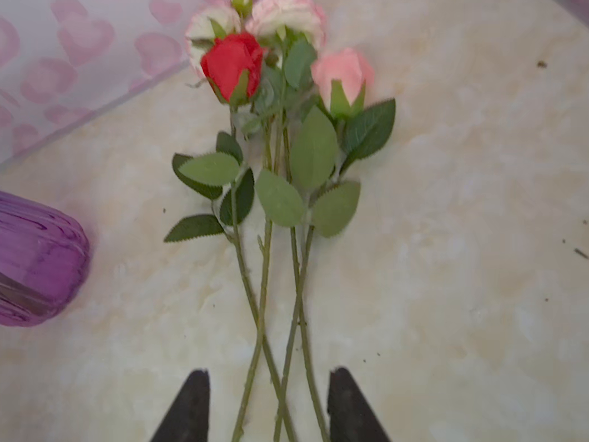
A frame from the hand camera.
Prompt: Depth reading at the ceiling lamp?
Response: I can't see the ceiling lamp here.

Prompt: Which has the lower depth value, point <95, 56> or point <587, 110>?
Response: Point <587, 110>, by the look of it.

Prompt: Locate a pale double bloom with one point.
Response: <277, 13>

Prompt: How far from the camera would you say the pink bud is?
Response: It's roughly 31.0 cm from the lens.

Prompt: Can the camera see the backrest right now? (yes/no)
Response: no

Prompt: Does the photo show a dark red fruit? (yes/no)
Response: no

